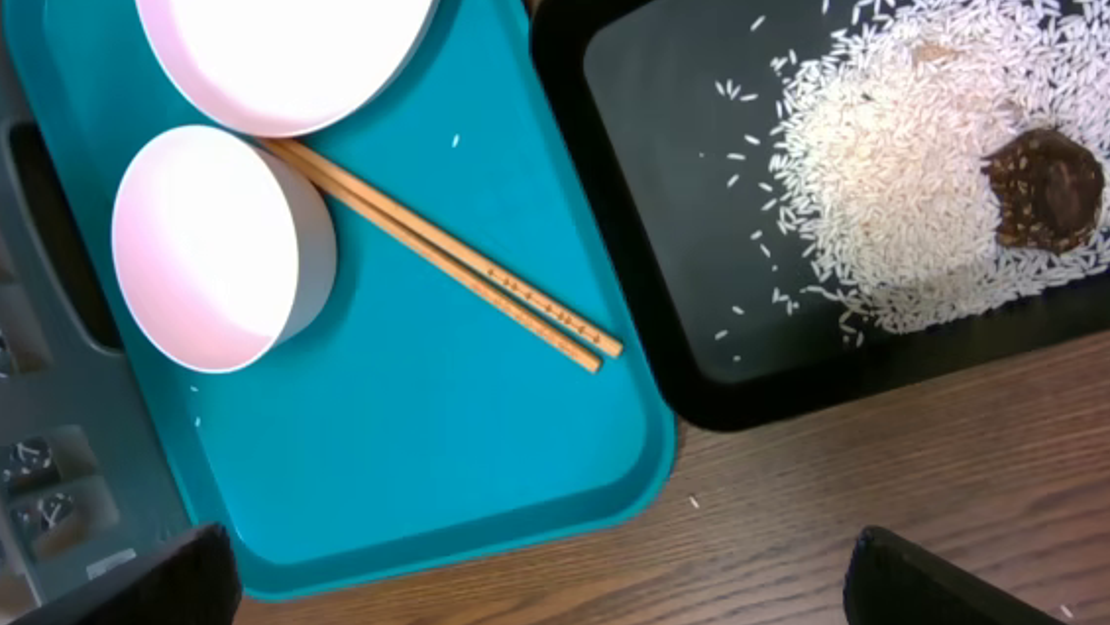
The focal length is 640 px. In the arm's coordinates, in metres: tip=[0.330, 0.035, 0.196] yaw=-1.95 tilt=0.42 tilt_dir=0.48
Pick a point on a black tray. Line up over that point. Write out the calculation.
Black tray: pixel (690, 270)
Spot straight below the gripper: (686, 337)
Gap right in the image ≈ 0.000 m
Gap up in the image ≈ 0.029 m
Image right, in the arm's axes = (cos(yaw), sin(yaw)) = (cos(-1.95), sin(-1.95)) = (-0.370, -0.929)
Image up, in the arm's axes = (-sin(yaw), cos(yaw)) = (0.929, -0.370)
Move = gap right × image right + gap up × image up = 0.000 × (-0.370, -0.929) + 0.029 × (0.929, -0.370) = (0.027, -0.011) m
New position = tip + move = (0.330, 0.035) + (0.027, -0.011) = (0.357, 0.024) m
Length of the move = √(0.027² + (-0.011)²) = 0.029 m
Lined up before the move (within 0.02 m)? 0.029 ≥ 0.02, so no
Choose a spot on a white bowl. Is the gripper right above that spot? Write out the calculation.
White bowl: pixel (222, 230)
Spot straight below the gripper: (686, 337)
Gap right in the image ≈ -0.249 m
Gap up in the image ≈ 0.045 m
Image right, in the arm's axes = (cos(yaw), sin(yaw)) = (cos(-1.95), sin(-1.95)) = (-0.370, -0.929)
Image up, in the arm's axes = (-sin(yaw), cos(yaw)) = (0.929, -0.370)
Move = gap right × image right + gap up × image up = -0.249 × (-0.370, -0.929) + 0.045 × (0.929, -0.370) = (0.134, 0.215) m
New position = tip + move = (0.330, 0.035) + (0.134, 0.215) = (0.464, 0.250) m
Length of the move = √(0.134² + 0.215²) = 0.253 m
Lined up (within 0.02 m)? 0.253 ≥ 0.02, so no
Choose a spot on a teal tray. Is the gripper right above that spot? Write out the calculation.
Teal tray: pixel (415, 447)
Spot straight below the gripper: (686, 337)
Gap right in the image ≈ -0.139 m
Gap up in the image ≈ -0.069 m
Image right, in the arm's axes = (cos(yaw), sin(yaw)) = (cos(-1.95), sin(-1.95)) = (-0.370, -0.929)
Image up, in the arm's axes = (-sin(yaw), cos(yaw)) = (0.929, -0.370)
Move = gap right × image right + gap up × image up = -0.139 × (-0.370, -0.929) + (-0.069) × (0.929, -0.370) = (-0.013, 0.155) m
New position = tip + move = (0.330, 0.035) + (-0.013, 0.155) = (0.317, 0.190) m
Length of the move = √((-0.013)² + 0.155²) = 0.156 m
Lined up (within 0.02 m)? 0.156 ≥ 0.02, so no
